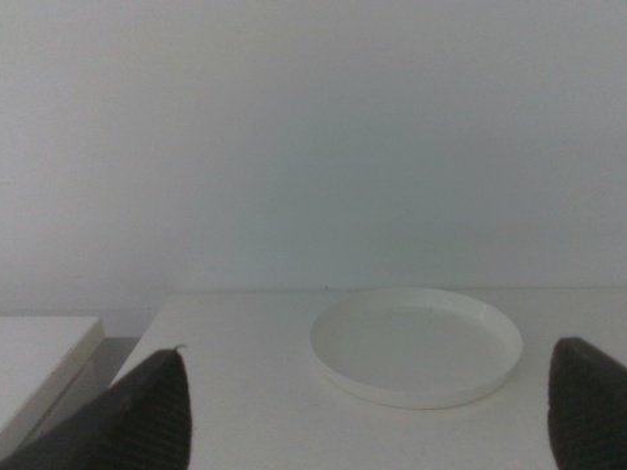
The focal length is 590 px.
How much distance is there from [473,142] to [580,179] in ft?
0.393

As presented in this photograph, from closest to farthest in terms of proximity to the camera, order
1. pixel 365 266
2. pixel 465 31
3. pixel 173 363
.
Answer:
pixel 173 363 < pixel 465 31 < pixel 365 266

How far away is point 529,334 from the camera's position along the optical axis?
21.52 inches

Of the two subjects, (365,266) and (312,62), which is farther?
(365,266)

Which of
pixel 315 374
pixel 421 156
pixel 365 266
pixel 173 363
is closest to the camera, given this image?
pixel 173 363

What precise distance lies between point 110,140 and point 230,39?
162 millimetres

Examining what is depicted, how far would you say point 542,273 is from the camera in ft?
2.092

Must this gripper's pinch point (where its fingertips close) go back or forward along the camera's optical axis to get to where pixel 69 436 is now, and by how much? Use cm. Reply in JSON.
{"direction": "back", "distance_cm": 3.3}

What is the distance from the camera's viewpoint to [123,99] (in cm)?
60.5

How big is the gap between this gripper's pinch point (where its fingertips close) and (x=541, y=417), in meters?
0.366

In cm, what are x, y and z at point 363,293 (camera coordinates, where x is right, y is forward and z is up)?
(5.1, 59.9, -5.9)

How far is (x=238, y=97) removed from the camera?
59.7cm

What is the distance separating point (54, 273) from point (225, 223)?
0.202 metres

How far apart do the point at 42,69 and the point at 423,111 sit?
377mm

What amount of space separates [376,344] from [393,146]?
0.203m

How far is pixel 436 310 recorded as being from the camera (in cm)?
59.2

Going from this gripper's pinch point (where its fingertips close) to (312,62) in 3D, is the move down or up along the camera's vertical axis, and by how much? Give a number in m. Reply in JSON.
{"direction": "up", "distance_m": 0.201}

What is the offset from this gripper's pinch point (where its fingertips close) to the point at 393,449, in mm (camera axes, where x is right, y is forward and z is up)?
(44, 288, -117)

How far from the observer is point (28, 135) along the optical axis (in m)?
0.623

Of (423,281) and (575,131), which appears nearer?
(575,131)

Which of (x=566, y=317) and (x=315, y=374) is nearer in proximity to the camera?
(x=315, y=374)

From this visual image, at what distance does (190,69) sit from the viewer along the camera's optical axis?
591 millimetres

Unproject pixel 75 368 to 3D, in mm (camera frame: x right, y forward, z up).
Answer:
(-216, 556, -122)

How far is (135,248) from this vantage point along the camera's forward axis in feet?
2.164

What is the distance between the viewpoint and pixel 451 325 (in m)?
0.564

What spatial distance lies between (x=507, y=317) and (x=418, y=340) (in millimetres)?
85

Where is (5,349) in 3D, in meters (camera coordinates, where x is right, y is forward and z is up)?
(-0.281, 0.564, -0.105)
